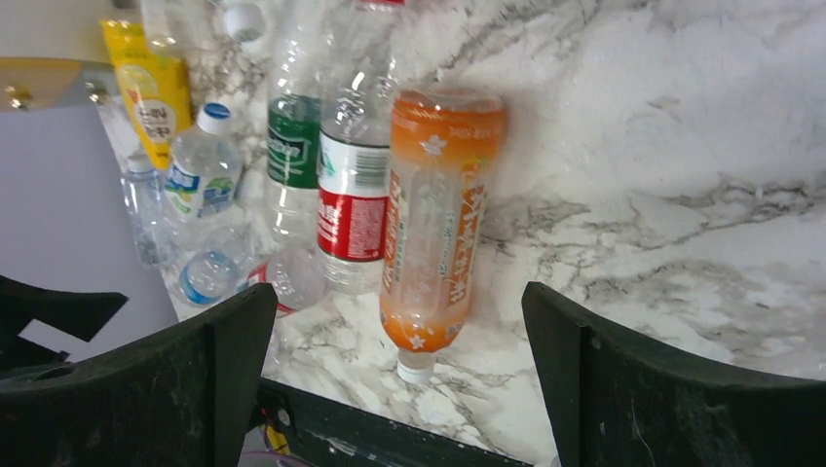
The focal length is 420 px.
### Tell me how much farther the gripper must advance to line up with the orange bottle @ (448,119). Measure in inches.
4.3

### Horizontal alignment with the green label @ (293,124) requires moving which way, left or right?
left

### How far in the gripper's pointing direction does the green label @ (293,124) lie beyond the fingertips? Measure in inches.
7.1

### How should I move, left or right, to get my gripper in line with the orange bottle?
right

